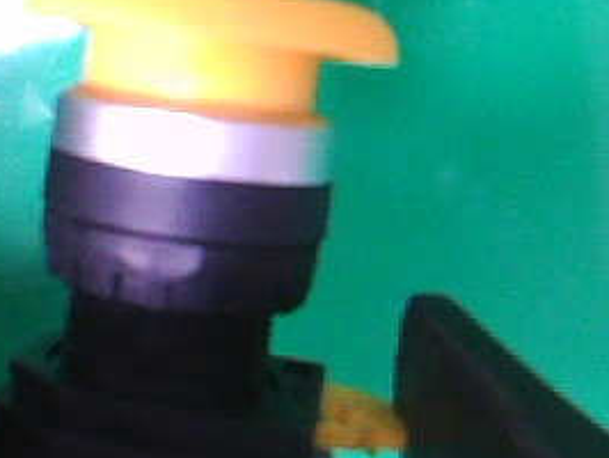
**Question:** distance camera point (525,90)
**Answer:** It's 174 mm away.

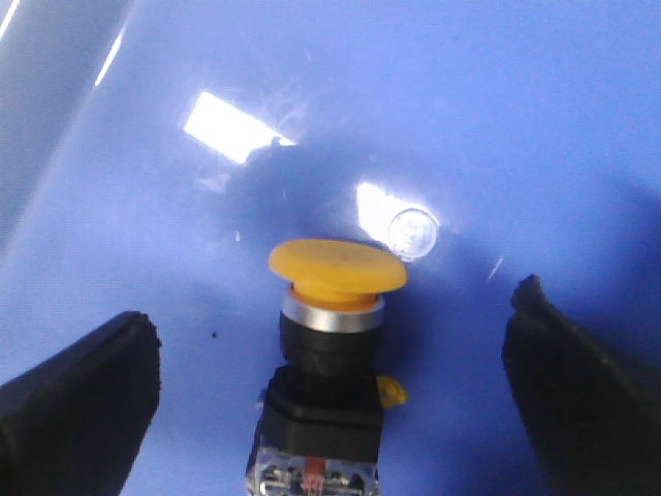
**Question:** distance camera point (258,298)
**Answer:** It's 161 mm away.

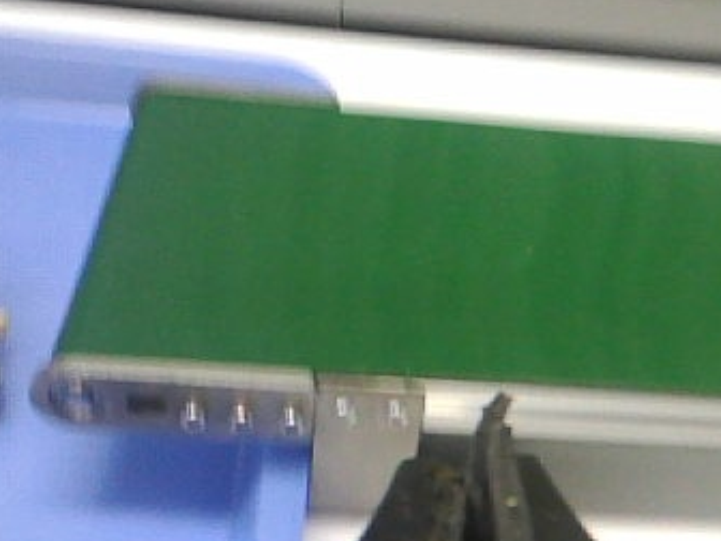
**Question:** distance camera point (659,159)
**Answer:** It's 416 mm away.

